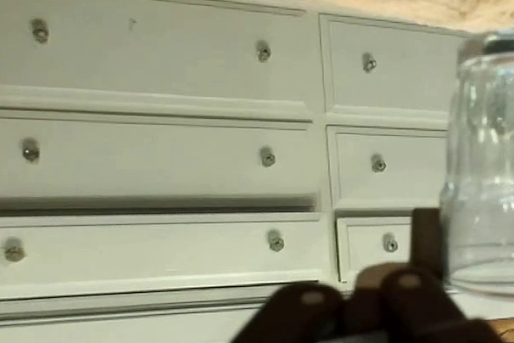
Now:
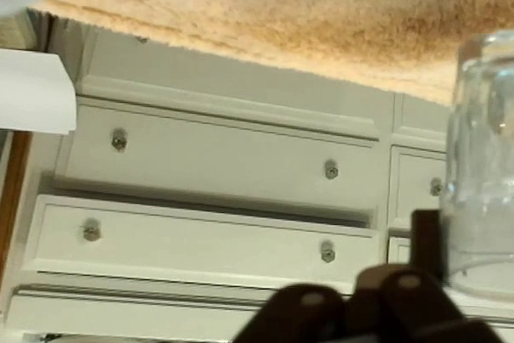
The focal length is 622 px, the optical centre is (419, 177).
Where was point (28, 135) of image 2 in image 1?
out of view
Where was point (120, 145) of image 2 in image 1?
[32, 156]
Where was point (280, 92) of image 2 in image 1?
[202, 82]
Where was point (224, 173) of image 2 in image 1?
[153, 173]
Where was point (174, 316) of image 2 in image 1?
[118, 329]
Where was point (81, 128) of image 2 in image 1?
out of view
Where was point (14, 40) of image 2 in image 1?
out of view
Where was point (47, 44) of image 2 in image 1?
out of view
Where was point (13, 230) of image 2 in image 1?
out of view
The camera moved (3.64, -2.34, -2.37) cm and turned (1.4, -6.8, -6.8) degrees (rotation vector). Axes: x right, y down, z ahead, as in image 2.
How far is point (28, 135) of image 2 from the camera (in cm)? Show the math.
Match in image 1: out of view, so can't triangulate
Depth ≈ 119.7 cm
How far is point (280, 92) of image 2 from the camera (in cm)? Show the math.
Match in image 1: (202, 82)
Lens distortion: small
Without the rotation = (202, 82) rotated by (-1.4, 6.8, 6.8) degrees = (294, 80)
Parallax in x = 294 − 280 = 14 px
Pixels from centre = 294 − 419 = -125 px
Depth = (focal length × move right − pixels from centre × move ahead) ÷ parallax = (622 × 3.64 − (-125) × (-2.37)) ÷ 14 = (2264.08 − 296.25) ÷ 14 = 1967.83 ÷ 14 = 140.6 cm
